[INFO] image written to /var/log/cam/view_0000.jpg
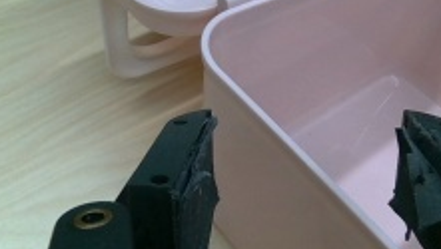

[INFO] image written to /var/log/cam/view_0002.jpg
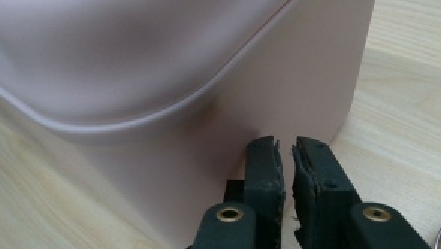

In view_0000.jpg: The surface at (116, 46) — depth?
It's about 0.289 m away.
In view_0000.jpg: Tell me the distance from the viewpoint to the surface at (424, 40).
Around 0.309 m.
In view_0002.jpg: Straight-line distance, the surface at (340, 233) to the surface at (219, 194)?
About 0.037 m, straight-line.
